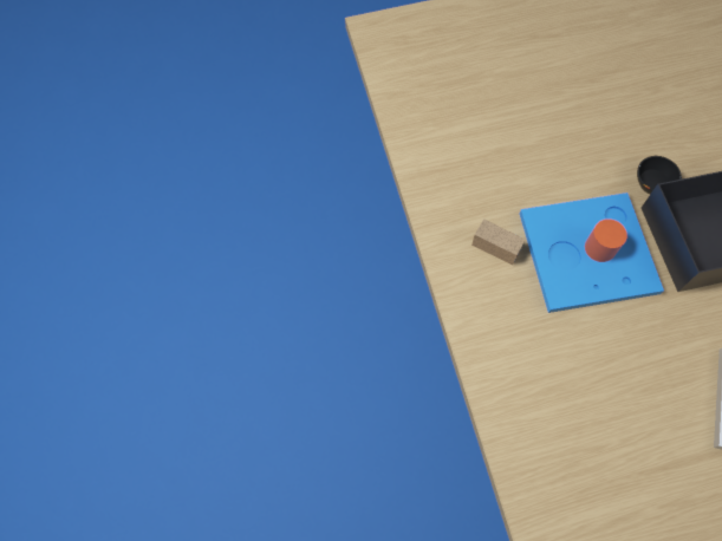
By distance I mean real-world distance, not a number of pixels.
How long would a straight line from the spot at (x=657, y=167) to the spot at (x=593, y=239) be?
About 20.6 cm.
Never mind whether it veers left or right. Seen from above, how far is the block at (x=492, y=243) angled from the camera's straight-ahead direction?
About 55°.
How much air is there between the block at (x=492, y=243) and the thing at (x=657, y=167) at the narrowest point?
About 21.4 cm.
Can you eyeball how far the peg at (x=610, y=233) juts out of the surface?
About 4.8 cm.
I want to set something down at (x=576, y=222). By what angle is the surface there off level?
About 0°.
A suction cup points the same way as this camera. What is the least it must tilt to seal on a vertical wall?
About 66°.
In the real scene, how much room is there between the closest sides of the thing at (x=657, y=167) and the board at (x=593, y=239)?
About 2.4 cm.
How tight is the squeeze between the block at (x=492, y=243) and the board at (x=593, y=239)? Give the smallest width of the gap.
About 1.3 cm.
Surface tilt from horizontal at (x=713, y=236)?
About 0°.
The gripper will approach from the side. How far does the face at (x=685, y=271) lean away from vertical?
About 0°.
